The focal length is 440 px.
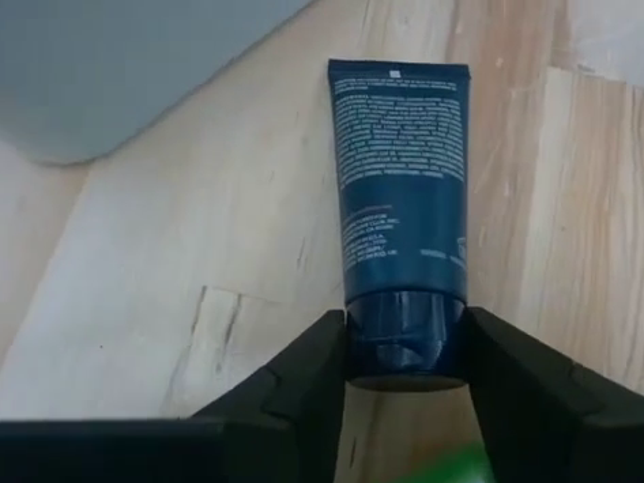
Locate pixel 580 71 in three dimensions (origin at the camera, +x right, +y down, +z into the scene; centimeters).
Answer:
(8.7, -5.8, 14.1)

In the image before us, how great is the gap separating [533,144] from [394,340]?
0.084 m

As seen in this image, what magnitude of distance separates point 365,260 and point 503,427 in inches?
1.76

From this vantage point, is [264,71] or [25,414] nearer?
[25,414]

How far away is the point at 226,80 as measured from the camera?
14.6cm

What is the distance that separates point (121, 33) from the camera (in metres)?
0.111

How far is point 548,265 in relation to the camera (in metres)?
0.122

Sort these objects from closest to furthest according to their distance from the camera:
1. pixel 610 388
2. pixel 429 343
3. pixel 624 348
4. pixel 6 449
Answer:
pixel 6 449 → pixel 610 388 → pixel 429 343 → pixel 624 348

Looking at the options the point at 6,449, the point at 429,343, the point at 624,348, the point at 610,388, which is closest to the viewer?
the point at 6,449

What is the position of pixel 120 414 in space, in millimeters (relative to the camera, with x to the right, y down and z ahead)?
(-51, 45, 118)

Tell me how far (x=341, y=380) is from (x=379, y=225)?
1.42 inches

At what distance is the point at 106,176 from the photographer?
0.138 metres

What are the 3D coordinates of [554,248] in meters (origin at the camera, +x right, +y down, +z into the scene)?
(0.069, 0.002, 0.124)

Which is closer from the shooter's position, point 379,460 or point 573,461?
point 573,461

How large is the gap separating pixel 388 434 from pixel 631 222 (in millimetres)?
95

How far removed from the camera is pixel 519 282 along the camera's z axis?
0.121m

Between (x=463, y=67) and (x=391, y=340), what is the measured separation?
0.300 ft

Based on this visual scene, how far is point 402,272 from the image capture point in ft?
0.319

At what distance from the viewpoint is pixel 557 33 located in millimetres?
145

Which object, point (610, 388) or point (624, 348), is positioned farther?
point (624, 348)

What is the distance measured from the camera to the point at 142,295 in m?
0.127

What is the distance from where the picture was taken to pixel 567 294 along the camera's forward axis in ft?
0.392

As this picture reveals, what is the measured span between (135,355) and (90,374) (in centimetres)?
1.2
